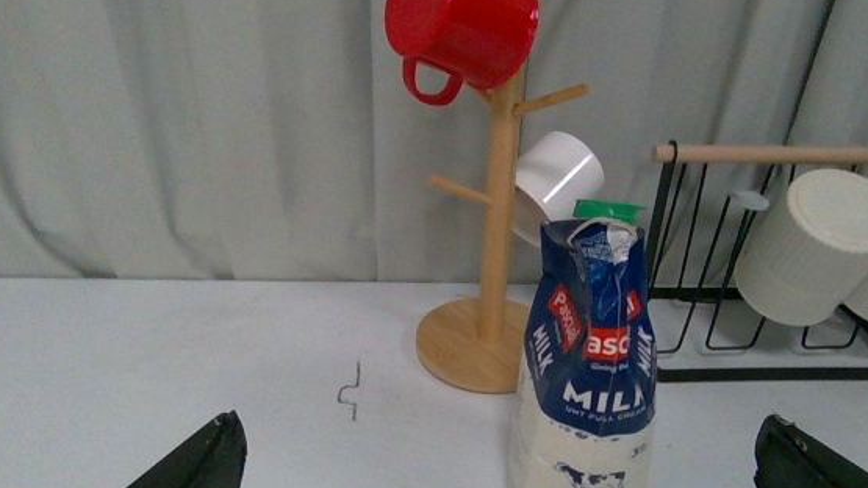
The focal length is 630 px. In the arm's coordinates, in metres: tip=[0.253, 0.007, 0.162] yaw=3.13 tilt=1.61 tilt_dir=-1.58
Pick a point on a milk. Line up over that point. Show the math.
Milk: pixel (588, 390)
Spot straight below the gripper: below the picture
Gap right in the picture ≈ 0.069 m
Gap up in the picture ≈ 0.158 m
Picture right, in the arm's axes = (cos(yaw), sin(yaw)) = (cos(3.13), sin(3.13)) = (-1.000, 0.012)
Picture up, in the arm's axes = (-sin(yaw), cos(yaw)) = (-0.012, -1.000)
Move = gap right * picture right + gap up * picture up = 0.069 * (-1.000, 0.012) + 0.158 * (-0.012, -1.000) = (-0.071, -0.157) m
Target = tip + move = (0.253, 0.007) + (-0.071, -0.157) = (0.182, -0.150) m
Length of the move = sqrt((-0.071)^2 + (-0.157)^2) = 0.172 m
Lined up before moving (within 0.02 m)? 0.172 >= 0.02, so no
